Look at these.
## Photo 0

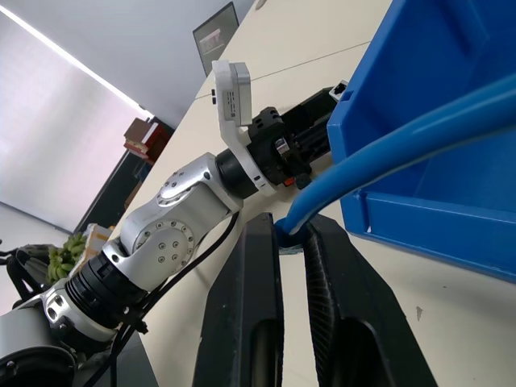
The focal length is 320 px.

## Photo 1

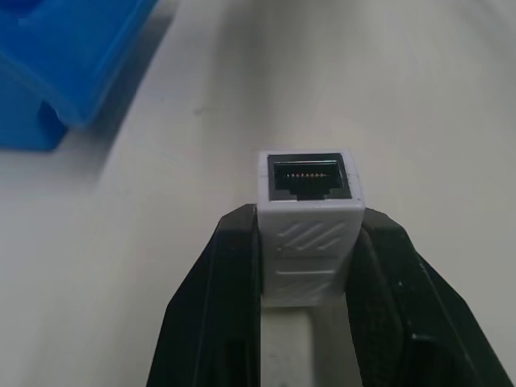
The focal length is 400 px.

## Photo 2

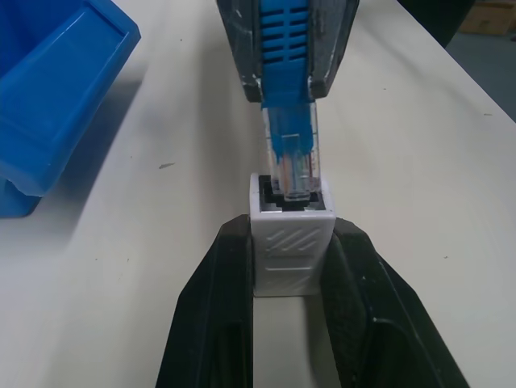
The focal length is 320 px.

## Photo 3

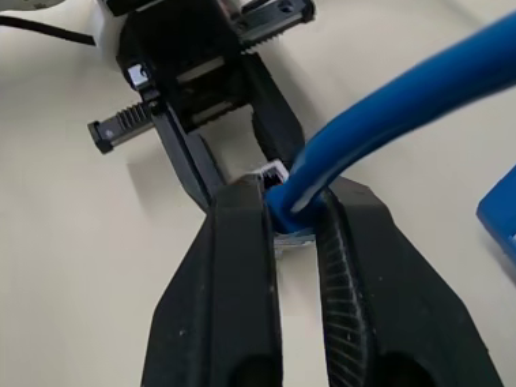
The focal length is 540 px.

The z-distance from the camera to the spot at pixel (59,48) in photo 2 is 115 millimetres.
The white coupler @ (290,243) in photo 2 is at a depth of 78 millimetres.
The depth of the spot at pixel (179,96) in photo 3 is 199 millimetres.
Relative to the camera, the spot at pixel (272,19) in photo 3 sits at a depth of 204 millimetres.
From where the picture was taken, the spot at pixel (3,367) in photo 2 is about 87 millimetres away.
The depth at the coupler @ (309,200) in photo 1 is 76 millimetres.
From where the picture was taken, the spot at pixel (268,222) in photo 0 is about 86 millimetres away.
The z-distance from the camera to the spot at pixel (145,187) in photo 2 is 132 millimetres.
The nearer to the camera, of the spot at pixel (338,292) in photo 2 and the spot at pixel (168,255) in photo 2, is the spot at pixel (338,292) in photo 2.
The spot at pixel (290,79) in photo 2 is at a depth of 65 millimetres.
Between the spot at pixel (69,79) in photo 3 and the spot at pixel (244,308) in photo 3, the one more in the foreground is the spot at pixel (244,308) in photo 3.
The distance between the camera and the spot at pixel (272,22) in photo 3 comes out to 204 millimetres.
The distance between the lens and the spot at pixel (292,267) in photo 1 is 85 millimetres.
